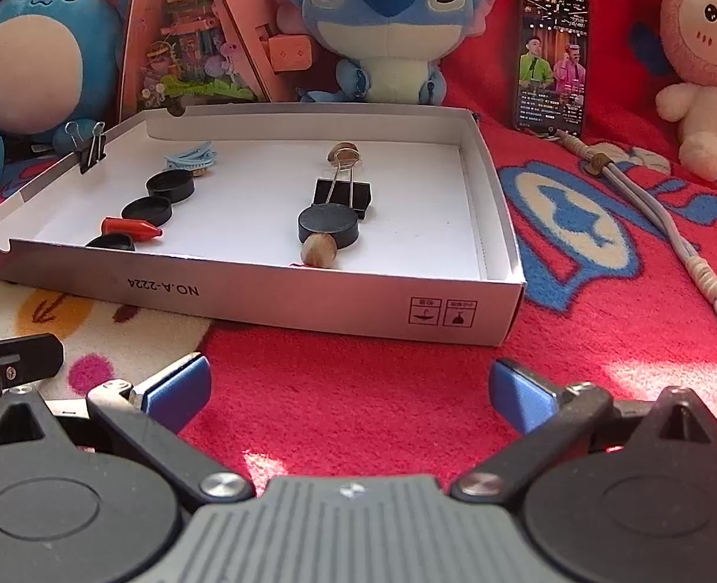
Q1. Given the point at [652, 439] and the grey lanyard at [668, 224], return the one closer to the camera. Answer in JSON.
A1. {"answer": "point at [652, 439]"}

Q2. What is the direct line distance between the phone at [555, 58] and the grey lanyard at [668, 224]? I need it in centimeters. Answer in JSON.
A2. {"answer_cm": 23.4}

Q3. I want to know how far the light blue clip at [191, 153] is from the camera. I need it in centimeters. Answer in JSON.
A3. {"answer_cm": 31.4}

Q4. Of the two, the black binder clip at [343, 194] and the point at [41, 137], which is closest to the camera? Answer in JSON.
A4. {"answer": "black binder clip at [343, 194]"}

Q5. what is distance of the point at [633, 117] to the camera
I need it in centimeters. Answer in JSON.
A5. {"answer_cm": 37.2}

